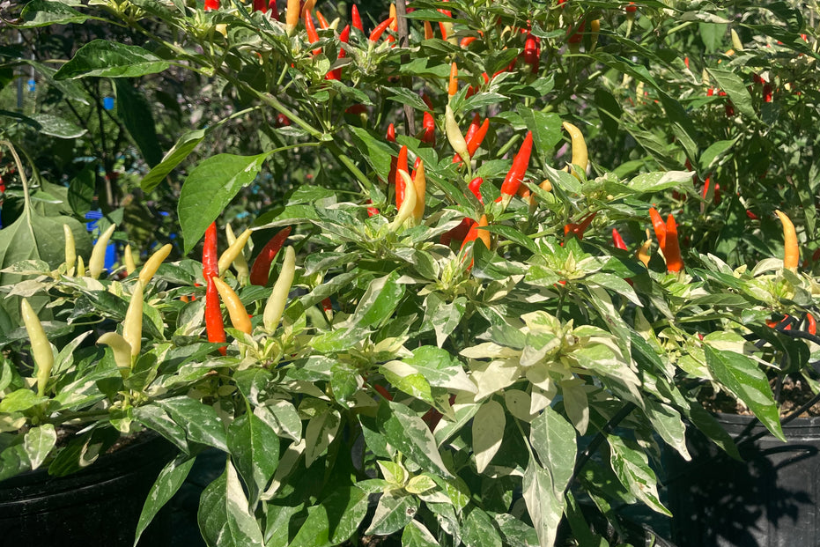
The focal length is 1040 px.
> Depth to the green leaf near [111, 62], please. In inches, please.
29.8in
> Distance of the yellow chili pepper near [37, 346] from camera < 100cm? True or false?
true
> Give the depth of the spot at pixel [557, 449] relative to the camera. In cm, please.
65.7cm
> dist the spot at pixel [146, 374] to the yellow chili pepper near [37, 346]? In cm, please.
7.6cm
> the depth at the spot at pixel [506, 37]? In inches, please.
36.8in
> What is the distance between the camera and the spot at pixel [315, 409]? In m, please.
0.694m
